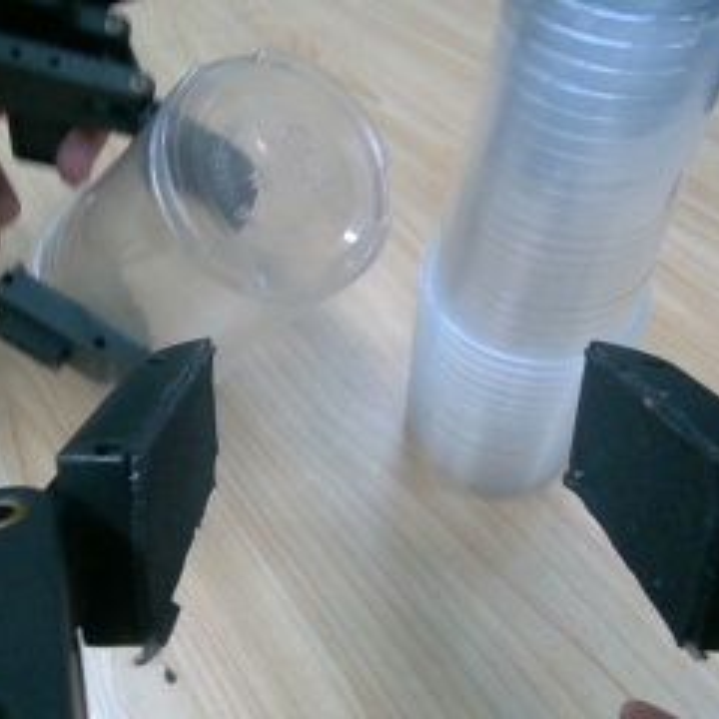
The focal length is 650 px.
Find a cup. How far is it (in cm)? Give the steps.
Location: (229, 223)
Edges: (141, 136), (315, 301)
Apparent span = √((315 - 141)² + (301 - 136)²) = 240 px
Actual span ≈ 4.5 cm
Distance from the camera = focal length × actual span / apparent span = 650 × 4.5 / 240 = 12.2 cm
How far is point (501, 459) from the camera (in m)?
0.23
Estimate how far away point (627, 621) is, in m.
0.23
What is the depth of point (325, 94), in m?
0.13
